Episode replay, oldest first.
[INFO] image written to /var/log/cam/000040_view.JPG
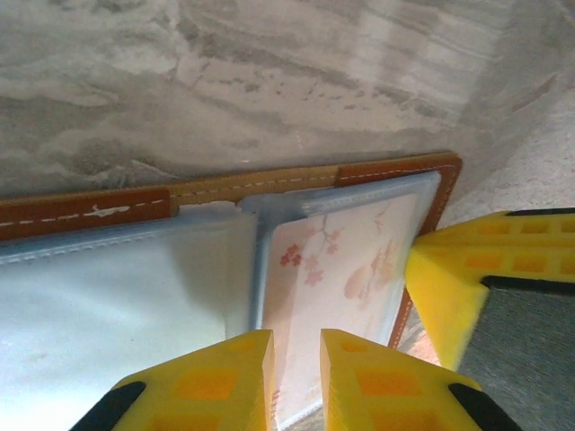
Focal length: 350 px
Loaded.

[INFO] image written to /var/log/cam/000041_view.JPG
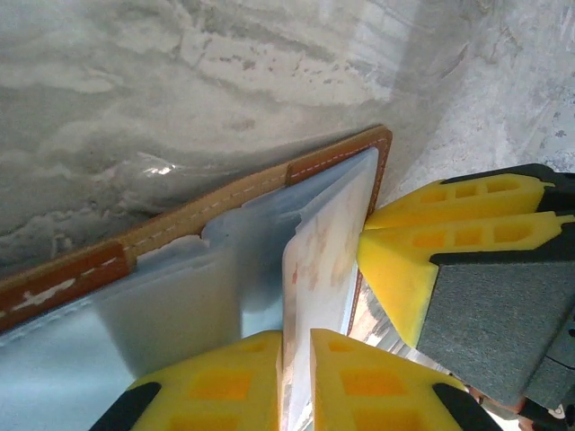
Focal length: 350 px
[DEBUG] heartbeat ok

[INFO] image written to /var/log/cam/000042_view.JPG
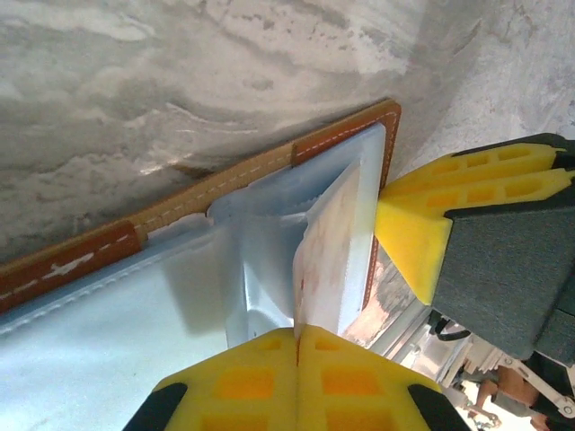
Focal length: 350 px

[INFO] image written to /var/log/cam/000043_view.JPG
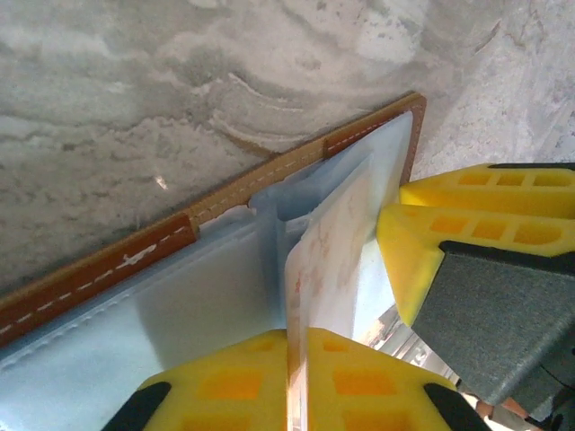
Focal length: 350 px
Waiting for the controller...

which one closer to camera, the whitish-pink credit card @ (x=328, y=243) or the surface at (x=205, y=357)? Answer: surface at (x=205, y=357)
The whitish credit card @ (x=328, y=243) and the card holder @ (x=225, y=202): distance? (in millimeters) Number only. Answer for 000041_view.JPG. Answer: 38
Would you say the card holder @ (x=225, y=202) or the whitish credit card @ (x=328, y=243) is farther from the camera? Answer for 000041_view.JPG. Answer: whitish credit card
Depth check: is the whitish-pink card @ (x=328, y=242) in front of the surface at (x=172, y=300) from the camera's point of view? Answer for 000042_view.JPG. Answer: no
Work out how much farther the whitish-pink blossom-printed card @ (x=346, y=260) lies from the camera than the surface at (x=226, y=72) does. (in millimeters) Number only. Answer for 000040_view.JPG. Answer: 39
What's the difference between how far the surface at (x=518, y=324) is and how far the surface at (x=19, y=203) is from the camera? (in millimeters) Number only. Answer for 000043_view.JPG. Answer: 41
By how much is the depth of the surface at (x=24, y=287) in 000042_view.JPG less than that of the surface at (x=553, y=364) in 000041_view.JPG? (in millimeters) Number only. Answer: 46
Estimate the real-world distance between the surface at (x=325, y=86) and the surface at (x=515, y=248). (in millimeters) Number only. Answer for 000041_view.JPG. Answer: 67
